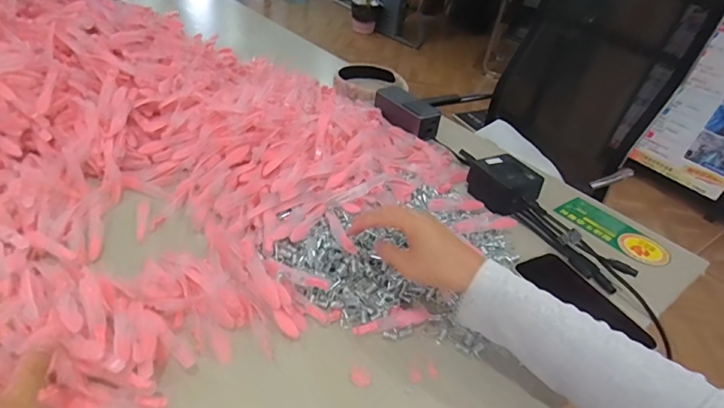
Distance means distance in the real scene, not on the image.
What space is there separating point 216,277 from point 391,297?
0.174 meters

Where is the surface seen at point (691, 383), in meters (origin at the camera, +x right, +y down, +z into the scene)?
(0.232, 0.126, 0.311)

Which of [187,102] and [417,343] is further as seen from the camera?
[187,102]

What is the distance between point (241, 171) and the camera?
1.896 ft

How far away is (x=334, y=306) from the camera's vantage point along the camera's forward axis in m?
0.436

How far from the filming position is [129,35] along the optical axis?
66.0cm

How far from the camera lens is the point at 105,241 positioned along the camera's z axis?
47.5 centimetres

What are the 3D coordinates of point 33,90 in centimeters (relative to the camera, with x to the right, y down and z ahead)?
(-40.8, -14.1, 55.0)

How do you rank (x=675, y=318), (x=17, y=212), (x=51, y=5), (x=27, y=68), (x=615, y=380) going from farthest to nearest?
(x=675, y=318) → (x=51, y=5) → (x=27, y=68) → (x=17, y=212) → (x=615, y=380)

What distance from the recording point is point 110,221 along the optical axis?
499 mm

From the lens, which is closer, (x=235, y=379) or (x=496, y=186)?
(x=235, y=379)

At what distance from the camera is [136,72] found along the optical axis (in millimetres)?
616

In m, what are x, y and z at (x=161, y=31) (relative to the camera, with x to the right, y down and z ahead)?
(-0.326, -0.280, 0.718)

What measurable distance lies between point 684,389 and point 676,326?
1.374 m

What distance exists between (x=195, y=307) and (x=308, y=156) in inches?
10.37

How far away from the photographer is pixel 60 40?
1.958 ft

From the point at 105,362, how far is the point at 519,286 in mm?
325

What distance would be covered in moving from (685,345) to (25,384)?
1686 millimetres

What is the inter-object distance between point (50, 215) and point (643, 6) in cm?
124.9

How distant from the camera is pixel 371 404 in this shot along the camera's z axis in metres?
0.363

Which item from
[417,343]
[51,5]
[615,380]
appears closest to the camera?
[615,380]

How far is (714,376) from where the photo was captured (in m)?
1.388

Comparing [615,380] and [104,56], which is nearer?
[615,380]
